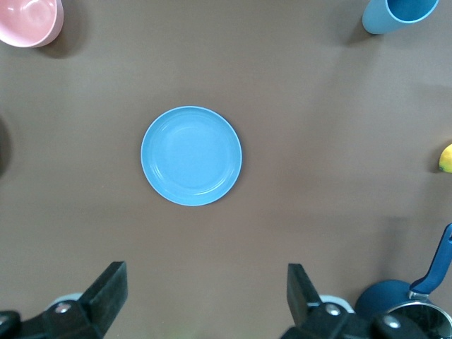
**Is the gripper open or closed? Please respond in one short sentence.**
The gripper is open.

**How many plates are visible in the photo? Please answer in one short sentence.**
There is one plate visible.

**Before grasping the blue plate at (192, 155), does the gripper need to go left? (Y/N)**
Y

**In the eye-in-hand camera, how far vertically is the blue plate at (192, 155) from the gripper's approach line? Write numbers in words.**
Up four centimetres

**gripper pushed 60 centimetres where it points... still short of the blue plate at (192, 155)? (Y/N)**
N

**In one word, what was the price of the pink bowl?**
Unknown

